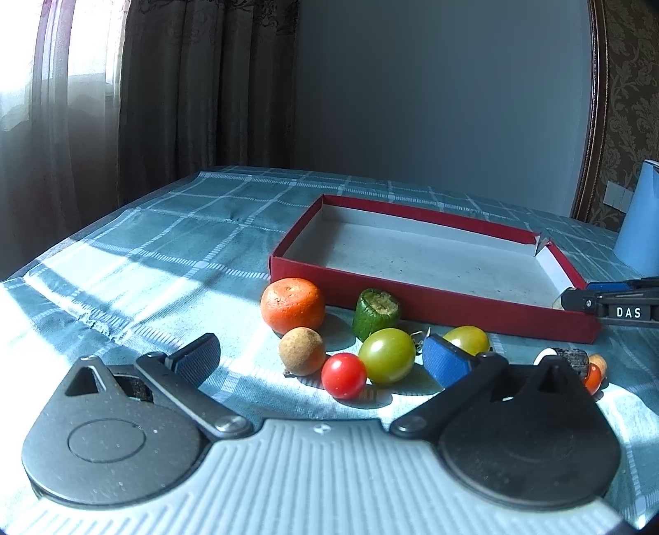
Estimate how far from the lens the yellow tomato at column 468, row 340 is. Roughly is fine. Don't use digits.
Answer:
Seventeen centimetres
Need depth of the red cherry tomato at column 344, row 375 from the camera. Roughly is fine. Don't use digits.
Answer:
Sixteen centimetres
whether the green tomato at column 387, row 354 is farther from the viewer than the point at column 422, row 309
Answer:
Nope
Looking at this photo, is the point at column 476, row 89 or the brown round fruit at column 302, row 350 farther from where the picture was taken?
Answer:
The point at column 476, row 89
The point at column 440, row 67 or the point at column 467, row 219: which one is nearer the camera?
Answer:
The point at column 467, row 219
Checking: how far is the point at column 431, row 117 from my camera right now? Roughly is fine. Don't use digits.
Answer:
One hundred six centimetres
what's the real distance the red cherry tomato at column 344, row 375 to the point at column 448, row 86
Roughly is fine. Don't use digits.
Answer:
One hundred twenty-one centimetres
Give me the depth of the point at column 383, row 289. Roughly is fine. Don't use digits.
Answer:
Twenty-two centimetres
